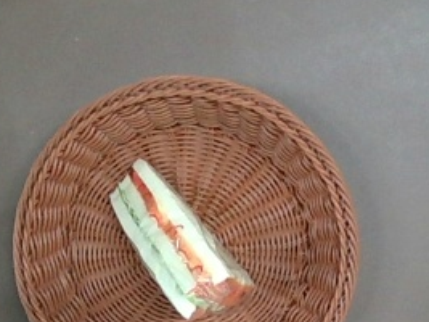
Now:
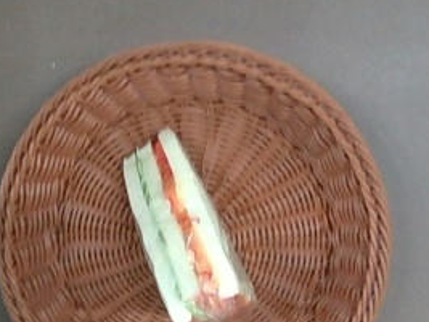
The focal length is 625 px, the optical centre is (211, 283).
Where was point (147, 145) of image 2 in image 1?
[125, 177]
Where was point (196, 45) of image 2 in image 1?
[144, 84]
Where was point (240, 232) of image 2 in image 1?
[224, 230]
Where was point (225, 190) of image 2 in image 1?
[202, 197]
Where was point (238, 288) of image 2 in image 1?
[228, 273]
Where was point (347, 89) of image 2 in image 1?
[283, 84]
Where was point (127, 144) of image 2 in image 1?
[110, 181]
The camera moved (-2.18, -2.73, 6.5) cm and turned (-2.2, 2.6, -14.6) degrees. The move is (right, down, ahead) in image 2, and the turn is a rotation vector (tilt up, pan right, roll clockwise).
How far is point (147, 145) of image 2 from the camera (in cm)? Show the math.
Match in image 1: (125, 177)
Lens distortion: small
With the camera's turn undone = (125, 177) rotated by (2.2, -2.6, 14.6) degrees = (129, 129)
Parallax in x = 129 - 147 = -18 px
Pixels from centre = 129 - 211 = -82 px
Depth = (focal length * move right - pixels from centre * move ahead) / parallax = (625 * (-2.18) - (-82) * 6.5) / (-18) = (-1362.5 - (-533)) / (-18) = -829.5 / (-18) = 46.1 cm
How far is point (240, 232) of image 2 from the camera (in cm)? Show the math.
Match in image 1: (224, 230)
Lens distortion: small
With the camera's turn undone = (224, 230) rotated by (2.2, -2.6, 14.6) degrees = (212, 207)
Parallax in x = 212 - 240 = -28 px
Pixels from centre = 212 - 211 = 1 px
Depth = (focal length * move right - pixels from centre * move ahead) / parallax = (625 * (-2.18) - 1 * 6.5) / (-28) = (-1362.5 - 6.5) / (-28) = -1369 / (-28) = 48.9 cm
